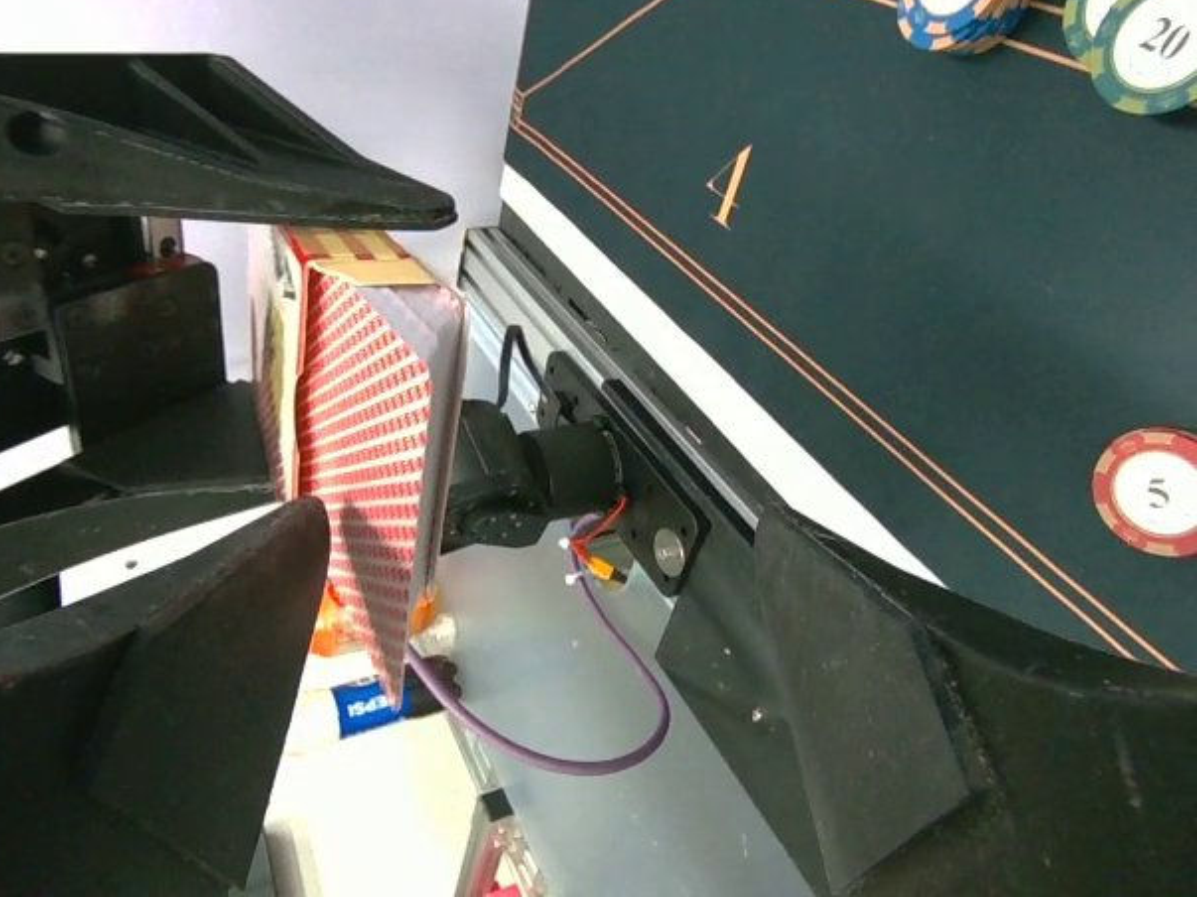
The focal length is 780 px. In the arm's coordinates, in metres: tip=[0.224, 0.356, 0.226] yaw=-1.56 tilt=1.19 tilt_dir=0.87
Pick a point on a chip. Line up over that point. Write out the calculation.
Chip: at (1146, 471)
Going straight down, the gripper lands at: (542, 516)
Offset right in the image ≈ 0.005 m
Offset up in the image ≈ -0.019 m, ignoring height (the point only appears above the landing spot because of the viewpoint)
Image right, in the arm's axes = (cos(yaw), sin(yaw)) = (cos(-1.56), sin(-1.56)) = (0.011, -1.000)
Image up, in the arm's axes = (-sin(yaw), cos(yaw)) = (1.000, 0.011)
Move = offset right * image right + offset up * image up = 0.005 * (0.011, -1.000) + (-0.019) * (1.000, 0.011) = (-0.019, -0.005) m
Target = tip + move = (0.224, 0.356) + (-0.019, -0.005) = (0.205, 0.351) m
Distance to move = sqrt((-0.019)^2 + (-0.005)^2) = 0.01965 m
Lined up already (within 0.02 m)? 0.01965 < 0.02, so yes
